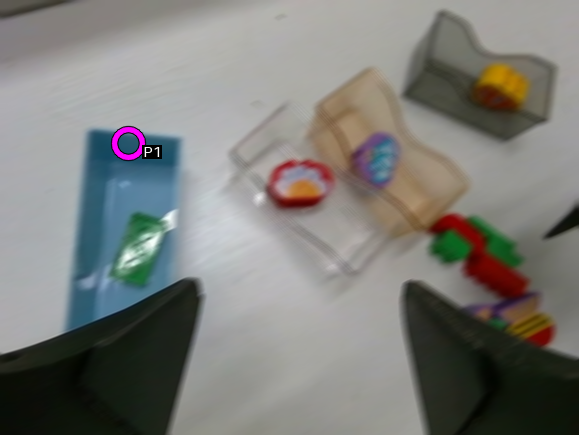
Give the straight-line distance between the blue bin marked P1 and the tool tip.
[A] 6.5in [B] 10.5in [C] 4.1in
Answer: B
